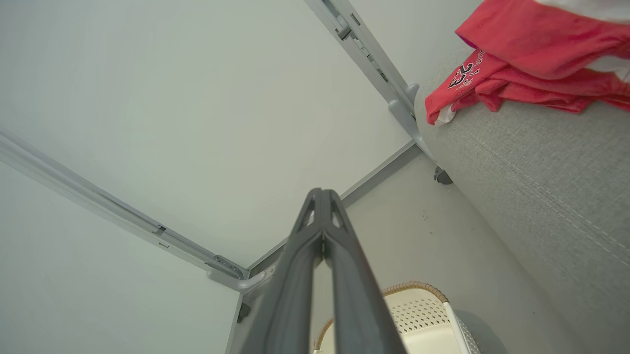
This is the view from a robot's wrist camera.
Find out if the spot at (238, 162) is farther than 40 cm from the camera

Yes.

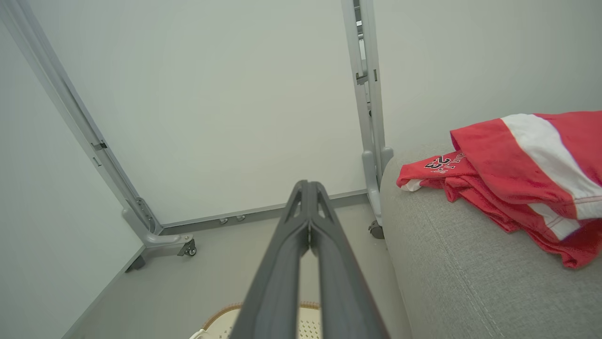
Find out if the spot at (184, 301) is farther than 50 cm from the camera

Yes.

